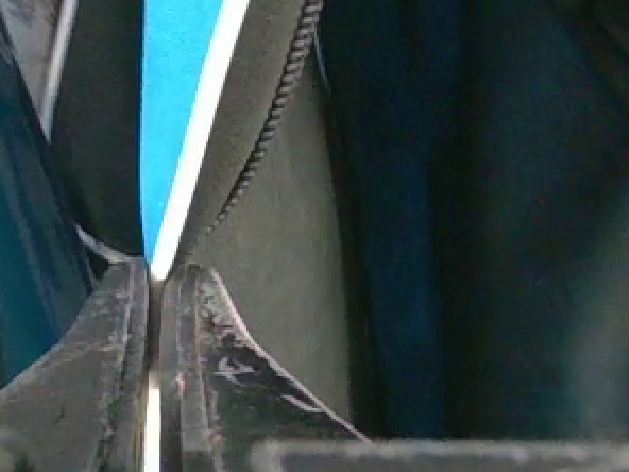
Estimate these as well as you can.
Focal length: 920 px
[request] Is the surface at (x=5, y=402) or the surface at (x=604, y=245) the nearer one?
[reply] the surface at (x=5, y=402)
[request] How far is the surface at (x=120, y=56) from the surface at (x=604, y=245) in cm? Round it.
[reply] 15 cm
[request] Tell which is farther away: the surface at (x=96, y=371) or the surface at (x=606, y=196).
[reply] the surface at (x=606, y=196)
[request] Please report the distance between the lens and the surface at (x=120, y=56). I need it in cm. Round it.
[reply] 28 cm
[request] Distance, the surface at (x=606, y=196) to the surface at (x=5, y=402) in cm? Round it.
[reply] 20 cm
